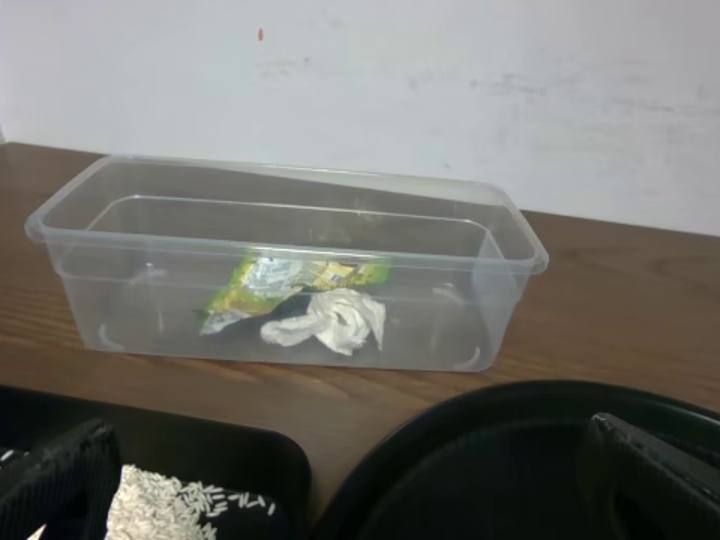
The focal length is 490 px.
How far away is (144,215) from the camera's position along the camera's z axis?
0.40 meters

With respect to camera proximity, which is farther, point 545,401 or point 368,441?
point 545,401

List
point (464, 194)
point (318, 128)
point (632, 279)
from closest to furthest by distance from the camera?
1. point (464, 194)
2. point (632, 279)
3. point (318, 128)

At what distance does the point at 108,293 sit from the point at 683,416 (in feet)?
1.22

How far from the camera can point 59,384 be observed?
0.31m

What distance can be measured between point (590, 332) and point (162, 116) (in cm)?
54.6

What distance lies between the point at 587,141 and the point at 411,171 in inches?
7.99

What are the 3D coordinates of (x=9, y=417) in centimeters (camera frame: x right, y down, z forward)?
(-18.6, 7.8, 25.3)

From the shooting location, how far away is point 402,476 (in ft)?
0.89

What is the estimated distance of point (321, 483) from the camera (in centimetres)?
26.9

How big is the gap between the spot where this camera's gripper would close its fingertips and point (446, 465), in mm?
210

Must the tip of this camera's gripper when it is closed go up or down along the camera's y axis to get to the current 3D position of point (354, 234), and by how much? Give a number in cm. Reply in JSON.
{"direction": "up", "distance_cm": 6.4}

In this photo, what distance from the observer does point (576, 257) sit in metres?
0.52

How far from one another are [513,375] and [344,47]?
1.298ft

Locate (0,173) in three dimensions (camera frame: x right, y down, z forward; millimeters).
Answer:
(-427, -115, 566)

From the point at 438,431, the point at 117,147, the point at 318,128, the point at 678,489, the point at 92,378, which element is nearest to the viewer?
the point at 678,489

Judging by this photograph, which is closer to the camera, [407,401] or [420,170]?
[407,401]

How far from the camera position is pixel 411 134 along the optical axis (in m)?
0.58

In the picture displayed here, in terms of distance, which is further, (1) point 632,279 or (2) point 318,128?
(2) point 318,128

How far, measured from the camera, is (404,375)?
0.35 metres

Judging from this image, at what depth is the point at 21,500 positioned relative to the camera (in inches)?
2.63

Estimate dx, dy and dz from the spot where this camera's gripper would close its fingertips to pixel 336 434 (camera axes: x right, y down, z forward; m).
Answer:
(-0.012, 0.068, 0.205)

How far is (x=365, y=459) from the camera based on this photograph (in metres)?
0.26

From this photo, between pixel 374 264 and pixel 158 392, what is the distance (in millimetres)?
163

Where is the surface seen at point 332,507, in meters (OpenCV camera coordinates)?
(-0.014, 0.118, 0.240)

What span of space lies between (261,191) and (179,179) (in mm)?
66

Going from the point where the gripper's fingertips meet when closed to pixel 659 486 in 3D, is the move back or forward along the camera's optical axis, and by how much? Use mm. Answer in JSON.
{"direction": "back", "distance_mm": 22}
